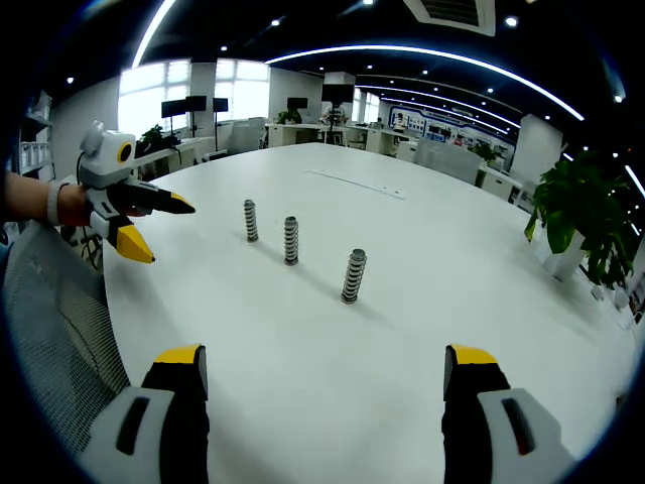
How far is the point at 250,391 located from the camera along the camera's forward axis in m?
0.125

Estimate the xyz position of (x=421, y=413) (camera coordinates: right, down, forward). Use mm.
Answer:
(74, 128, 114)

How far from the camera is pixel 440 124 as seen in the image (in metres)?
5.577

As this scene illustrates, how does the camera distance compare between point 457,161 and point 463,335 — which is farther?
point 457,161

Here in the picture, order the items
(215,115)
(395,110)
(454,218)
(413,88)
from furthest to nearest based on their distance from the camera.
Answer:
1. (395,110)
2. (413,88)
3. (215,115)
4. (454,218)

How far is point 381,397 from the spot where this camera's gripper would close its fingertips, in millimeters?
65

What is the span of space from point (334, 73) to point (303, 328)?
6.326 m

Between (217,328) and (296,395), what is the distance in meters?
0.095

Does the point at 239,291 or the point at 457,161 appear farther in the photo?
the point at 457,161

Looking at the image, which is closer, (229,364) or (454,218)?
(229,364)

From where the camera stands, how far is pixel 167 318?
163 millimetres

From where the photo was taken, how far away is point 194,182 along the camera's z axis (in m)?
0.509

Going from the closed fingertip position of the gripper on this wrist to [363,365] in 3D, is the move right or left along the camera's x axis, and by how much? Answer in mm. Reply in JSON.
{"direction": "right", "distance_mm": 26}

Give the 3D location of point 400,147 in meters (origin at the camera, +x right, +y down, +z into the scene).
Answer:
(1.027, -1.404, 2.573)

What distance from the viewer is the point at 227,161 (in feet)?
2.344

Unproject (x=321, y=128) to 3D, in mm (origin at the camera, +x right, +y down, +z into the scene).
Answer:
(-88, -2245, 3496)

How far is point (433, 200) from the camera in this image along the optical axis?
511 millimetres

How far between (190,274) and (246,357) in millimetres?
133

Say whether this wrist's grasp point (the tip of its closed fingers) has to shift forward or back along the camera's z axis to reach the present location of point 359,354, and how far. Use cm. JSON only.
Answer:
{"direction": "forward", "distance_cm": 3.7}

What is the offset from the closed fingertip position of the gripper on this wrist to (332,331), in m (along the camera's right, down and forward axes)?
(0.001, 0.013, 0.056)

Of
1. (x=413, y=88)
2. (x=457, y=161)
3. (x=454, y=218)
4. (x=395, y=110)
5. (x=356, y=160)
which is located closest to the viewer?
(x=454, y=218)

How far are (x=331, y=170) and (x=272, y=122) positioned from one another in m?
5.080

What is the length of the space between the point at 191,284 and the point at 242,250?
0.276 feet

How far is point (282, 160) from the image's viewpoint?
0.719 meters

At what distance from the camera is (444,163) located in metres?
1.135

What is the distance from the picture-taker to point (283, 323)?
7.23 inches

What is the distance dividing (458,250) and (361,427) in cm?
31.0
